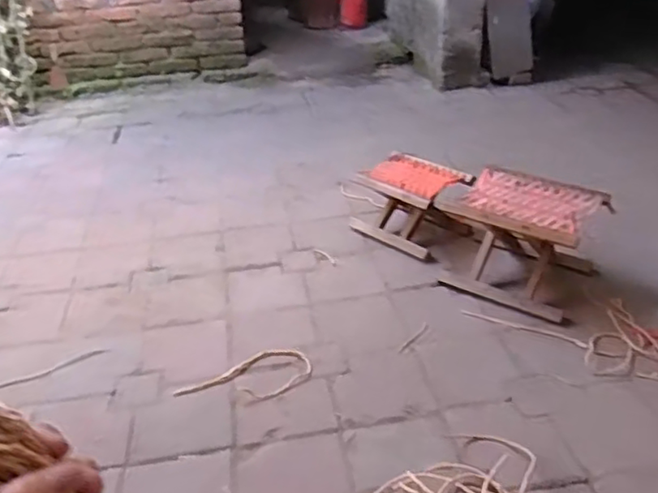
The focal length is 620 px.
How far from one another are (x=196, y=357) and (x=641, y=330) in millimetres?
1045

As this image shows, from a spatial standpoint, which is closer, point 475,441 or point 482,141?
point 475,441

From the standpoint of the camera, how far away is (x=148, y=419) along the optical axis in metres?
1.269

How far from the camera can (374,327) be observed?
146.4cm

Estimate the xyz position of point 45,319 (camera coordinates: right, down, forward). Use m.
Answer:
(-0.719, 0.184, 1.564)

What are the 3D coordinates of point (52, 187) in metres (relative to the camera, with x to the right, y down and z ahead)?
(-0.992, -0.211, 2.215)

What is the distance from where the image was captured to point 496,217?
1.484 m

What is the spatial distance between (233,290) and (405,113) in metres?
1.408

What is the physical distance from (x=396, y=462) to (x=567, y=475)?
308mm

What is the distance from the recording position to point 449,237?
1827 millimetres

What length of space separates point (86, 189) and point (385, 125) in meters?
1.211

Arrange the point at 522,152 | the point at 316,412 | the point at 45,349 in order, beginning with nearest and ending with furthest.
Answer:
1. the point at 316,412
2. the point at 45,349
3. the point at 522,152

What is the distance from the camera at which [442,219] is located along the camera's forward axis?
1813 mm

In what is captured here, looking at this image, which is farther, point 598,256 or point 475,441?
point 598,256

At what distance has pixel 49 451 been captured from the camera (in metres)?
0.319

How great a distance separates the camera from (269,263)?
1.752m

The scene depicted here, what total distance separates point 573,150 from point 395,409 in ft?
5.221

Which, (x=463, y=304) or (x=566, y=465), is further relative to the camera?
(x=463, y=304)

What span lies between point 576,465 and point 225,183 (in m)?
1.493

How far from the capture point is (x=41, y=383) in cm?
135.0

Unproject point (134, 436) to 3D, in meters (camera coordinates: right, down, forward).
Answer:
(-0.386, 0.378, 1.226)

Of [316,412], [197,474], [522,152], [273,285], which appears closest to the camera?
[197,474]

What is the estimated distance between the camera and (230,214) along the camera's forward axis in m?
2.016
